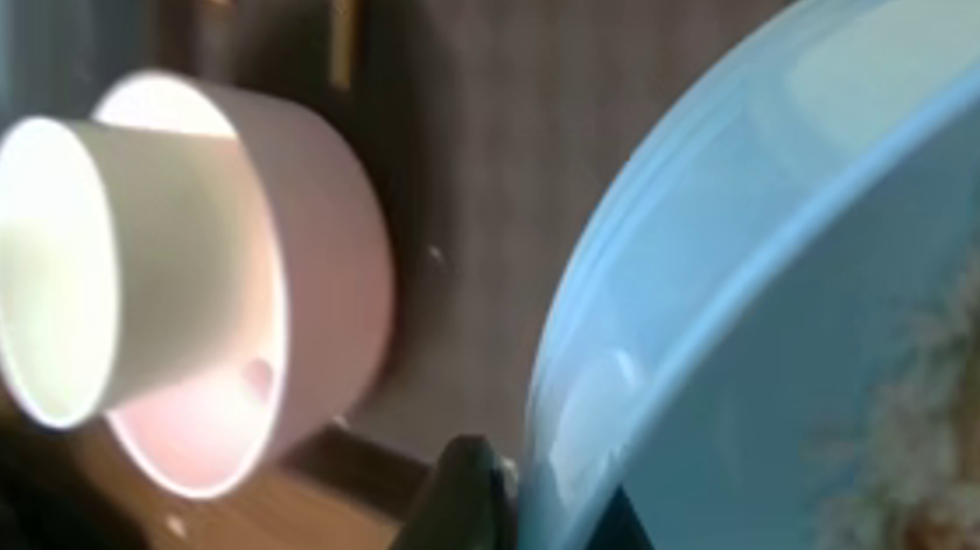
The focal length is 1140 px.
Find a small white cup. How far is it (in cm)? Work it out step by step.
Position in the image: (117, 204)
Endpoints: (122, 127), (122, 401)
Size in the image = 401 - 127 = 274 px
Physical size ≈ 6.7 cm
Depth = focal length · physical size / size in the image = 1140 · 6.7 / 274 = 27.9 cm
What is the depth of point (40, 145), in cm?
28.7
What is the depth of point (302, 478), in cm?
34.8
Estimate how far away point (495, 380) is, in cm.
29.2
